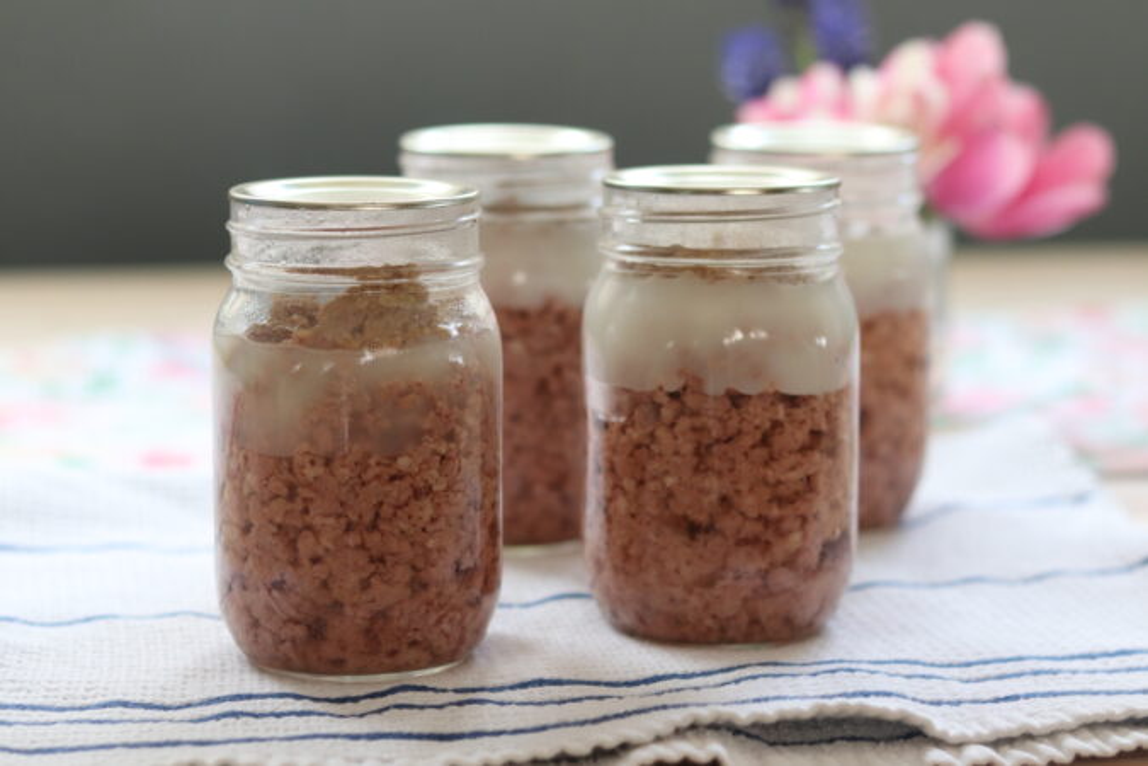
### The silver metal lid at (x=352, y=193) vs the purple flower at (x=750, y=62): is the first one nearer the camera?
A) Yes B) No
A) Yes

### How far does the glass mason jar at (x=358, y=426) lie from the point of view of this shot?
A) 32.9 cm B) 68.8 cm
B) 68.8 cm

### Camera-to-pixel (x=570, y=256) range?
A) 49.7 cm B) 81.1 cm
B) 81.1 cm

